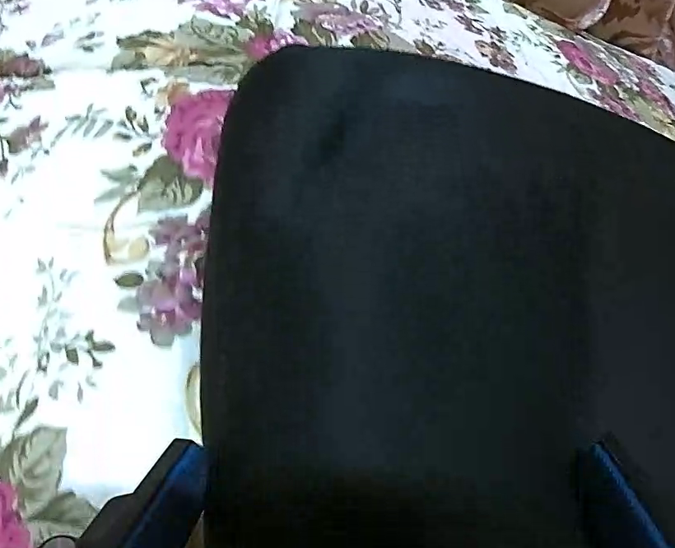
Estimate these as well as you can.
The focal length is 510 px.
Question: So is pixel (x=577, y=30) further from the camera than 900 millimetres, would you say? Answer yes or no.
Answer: no

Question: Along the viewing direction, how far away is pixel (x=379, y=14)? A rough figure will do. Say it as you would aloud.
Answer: three hundred thirty-two millimetres

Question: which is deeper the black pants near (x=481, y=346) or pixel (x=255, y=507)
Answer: the black pants near (x=481, y=346)

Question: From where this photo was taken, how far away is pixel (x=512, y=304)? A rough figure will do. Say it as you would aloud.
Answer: one hundred twenty-eight millimetres

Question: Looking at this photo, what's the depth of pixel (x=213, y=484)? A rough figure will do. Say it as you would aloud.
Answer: one hundred five millimetres

